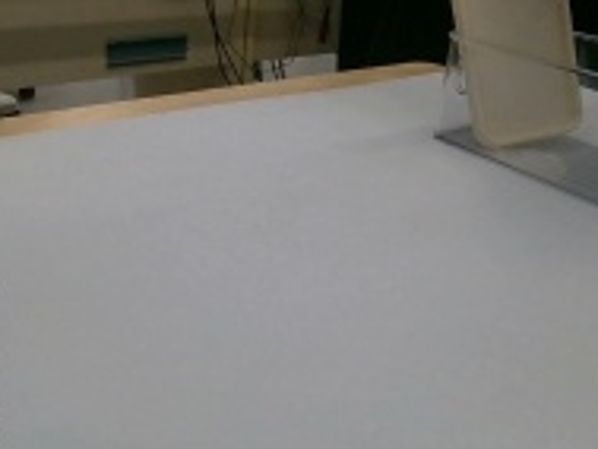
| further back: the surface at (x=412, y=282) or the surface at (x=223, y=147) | The surface at (x=223, y=147). |
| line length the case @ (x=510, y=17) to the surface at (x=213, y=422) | 37.7cm. |
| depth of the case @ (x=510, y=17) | 49.0cm. |
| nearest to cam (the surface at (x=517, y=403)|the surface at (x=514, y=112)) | The surface at (x=517, y=403). |
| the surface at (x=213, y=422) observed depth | 22.6cm. |
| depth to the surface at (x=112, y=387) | 23.5cm. |
